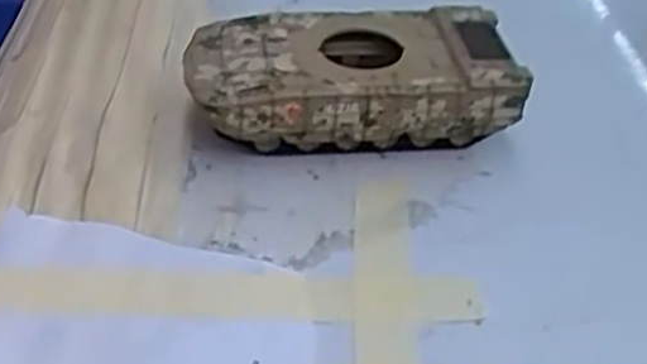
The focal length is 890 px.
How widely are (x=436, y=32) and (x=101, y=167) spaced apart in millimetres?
112

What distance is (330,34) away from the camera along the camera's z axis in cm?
28.4

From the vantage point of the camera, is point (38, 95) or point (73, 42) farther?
point (73, 42)

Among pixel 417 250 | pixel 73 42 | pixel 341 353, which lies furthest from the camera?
pixel 73 42

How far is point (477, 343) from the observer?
21.5cm

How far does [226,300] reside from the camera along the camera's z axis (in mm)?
219

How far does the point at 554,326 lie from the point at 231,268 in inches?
3.22

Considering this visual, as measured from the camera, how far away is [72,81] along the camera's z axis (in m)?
0.271

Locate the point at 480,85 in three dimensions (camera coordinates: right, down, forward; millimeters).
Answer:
(45, -28, 259)

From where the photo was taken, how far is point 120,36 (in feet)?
0.958

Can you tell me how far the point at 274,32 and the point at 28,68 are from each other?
0.080 meters

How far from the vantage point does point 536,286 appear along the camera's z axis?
22.8 centimetres

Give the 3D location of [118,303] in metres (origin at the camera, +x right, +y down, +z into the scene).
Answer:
(-0.050, 0.030, 0.212)

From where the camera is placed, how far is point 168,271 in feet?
0.733

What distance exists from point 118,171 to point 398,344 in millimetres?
94

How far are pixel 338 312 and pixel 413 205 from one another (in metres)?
0.047

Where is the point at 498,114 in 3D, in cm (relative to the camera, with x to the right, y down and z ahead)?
(5.1, -2.0, 26.3)

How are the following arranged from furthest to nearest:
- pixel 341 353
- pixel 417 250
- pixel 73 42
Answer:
pixel 73 42 > pixel 417 250 > pixel 341 353

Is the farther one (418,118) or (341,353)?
(418,118)

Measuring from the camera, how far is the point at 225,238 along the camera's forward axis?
0.237 m

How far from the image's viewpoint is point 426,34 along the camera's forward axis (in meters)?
0.280

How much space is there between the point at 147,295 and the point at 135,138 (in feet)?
0.198

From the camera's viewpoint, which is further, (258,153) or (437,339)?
(258,153)
